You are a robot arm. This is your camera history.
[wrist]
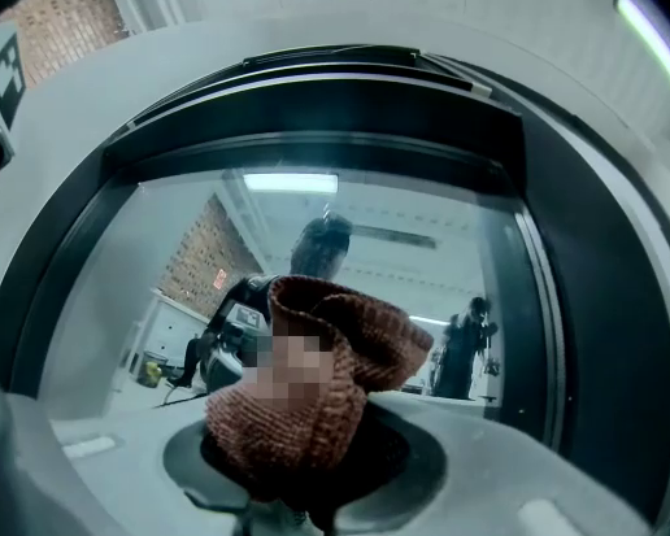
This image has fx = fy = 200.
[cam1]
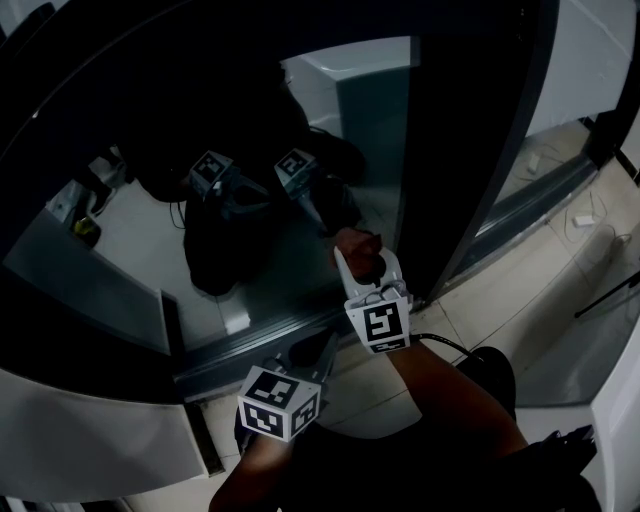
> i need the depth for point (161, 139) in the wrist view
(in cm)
29.0 cm
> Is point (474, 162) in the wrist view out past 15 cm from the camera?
yep
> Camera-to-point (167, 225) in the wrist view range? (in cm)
57.7 cm
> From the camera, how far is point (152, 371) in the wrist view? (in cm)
105.5 cm
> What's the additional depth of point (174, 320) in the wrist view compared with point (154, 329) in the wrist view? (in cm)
25.5 cm
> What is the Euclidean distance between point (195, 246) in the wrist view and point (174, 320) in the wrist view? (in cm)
115.1 cm
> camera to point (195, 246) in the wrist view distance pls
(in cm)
225.5 cm
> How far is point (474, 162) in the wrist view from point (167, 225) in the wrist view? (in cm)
90.0 cm
